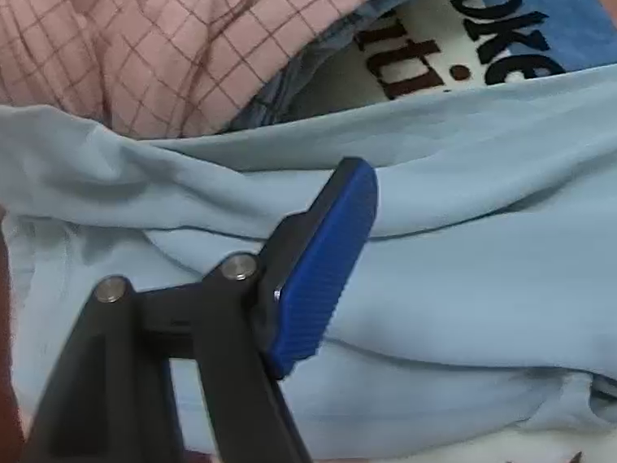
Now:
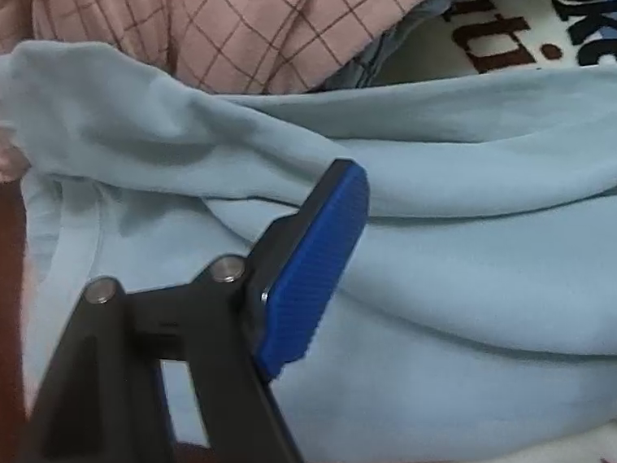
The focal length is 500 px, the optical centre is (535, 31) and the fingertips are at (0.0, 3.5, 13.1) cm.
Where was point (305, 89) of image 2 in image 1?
[213, 131]
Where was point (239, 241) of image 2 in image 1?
[179, 265]
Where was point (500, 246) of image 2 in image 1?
[400, 262]
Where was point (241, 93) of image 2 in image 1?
[162, 137]
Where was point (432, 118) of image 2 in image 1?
[334, 147]
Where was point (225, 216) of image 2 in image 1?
[163, 244]
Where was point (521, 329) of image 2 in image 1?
[423, 340]
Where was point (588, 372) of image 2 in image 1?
[480, 381]
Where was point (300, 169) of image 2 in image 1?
[218, 201]
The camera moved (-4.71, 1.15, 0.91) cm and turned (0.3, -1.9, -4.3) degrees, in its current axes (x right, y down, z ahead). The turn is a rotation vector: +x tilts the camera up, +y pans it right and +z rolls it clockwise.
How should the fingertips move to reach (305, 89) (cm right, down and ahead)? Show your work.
Same point in image 1: (213, 131)
Lens distortion: too large to triangulate
Estimated depth: about 17.1 cm
Right of the camera: about -8.6 cm
Down from the camera: about 2.2 cm
From the fingertips = (right, down, depth) - fingertips = (-8.6, 2.2, 17.1) - (0.0, 3.5, 13.1) = (-8.6, -1.3, 4.0) cm
Between the fingers? no
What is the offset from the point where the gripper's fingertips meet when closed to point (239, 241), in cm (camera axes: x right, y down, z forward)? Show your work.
Same point in image 1: (179, 265)
Lens distortion: too large to triangulate
Estimated depth: about 15.8 cm
Right of the camera: about -11.6 cm
Down from the camera: about 8.2 cm
From the fingertips = (right, down, depth) - fingertips = (-11.6, 8.2, 15.8) - (0.0, 3.5, 13.1) = (-11.6, 4.7, 2.7) cm
Between the fingers? no
